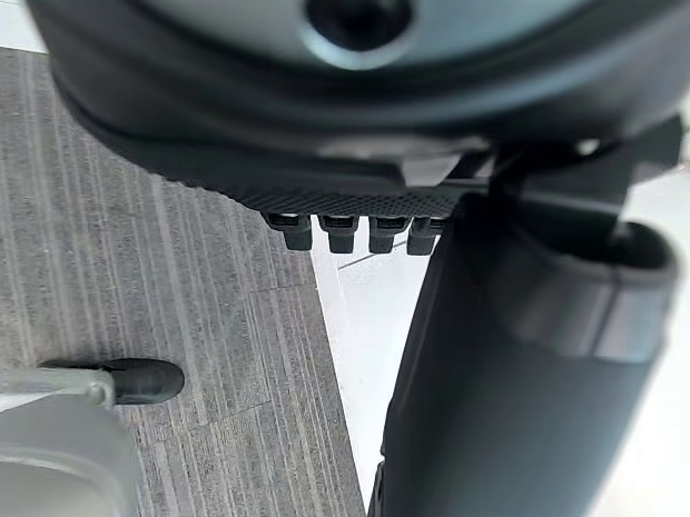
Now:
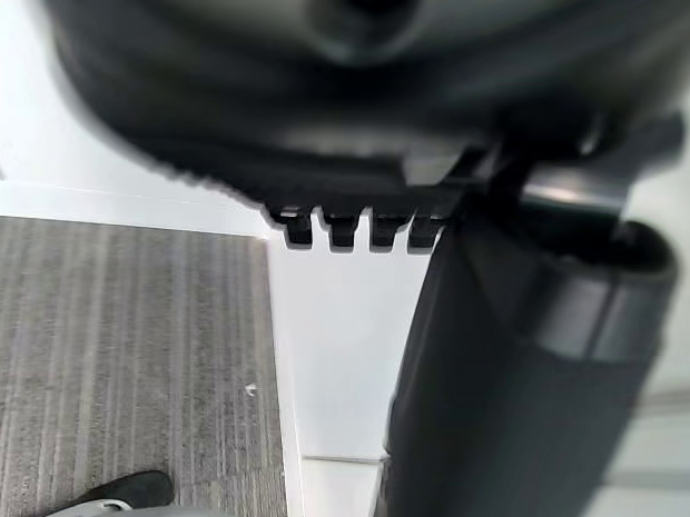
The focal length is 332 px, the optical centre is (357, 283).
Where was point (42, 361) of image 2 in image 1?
[107, 186]
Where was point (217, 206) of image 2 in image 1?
hidden
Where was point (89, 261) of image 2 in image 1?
hidden
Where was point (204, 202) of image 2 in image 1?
hidden
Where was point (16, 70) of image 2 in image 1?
out of view
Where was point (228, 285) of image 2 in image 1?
hidden
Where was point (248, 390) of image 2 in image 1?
hidden
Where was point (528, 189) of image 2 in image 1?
moved
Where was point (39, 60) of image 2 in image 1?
out of view
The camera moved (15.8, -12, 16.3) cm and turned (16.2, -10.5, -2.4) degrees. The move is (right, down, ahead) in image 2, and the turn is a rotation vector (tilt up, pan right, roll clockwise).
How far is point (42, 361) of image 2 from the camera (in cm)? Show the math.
Same point in image 1: (107, 186)
Lens distortion: small
With the camera's turn undone = (107, 186) rotated by (-16.2, 10.5, 2.4) degrees = (201, 280)
Disparity in x = 201 − 42 = 159 px
Pixels from centre = 201 − 357 = -156 px
Depth = (focal length × move right − pixels from centre × move ahead) ÷ disparity = (332 × 15.8 − (-156) × 16.3) ÷ 159 = (5245.6 − (-2542.8)) ÷ 159 = 7788.4 ÷ 159 = 49.0 cm
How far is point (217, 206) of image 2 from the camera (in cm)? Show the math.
Same point in image 1: hidden, so can't triangulate
Estimated depth ≈ 59.4 cm
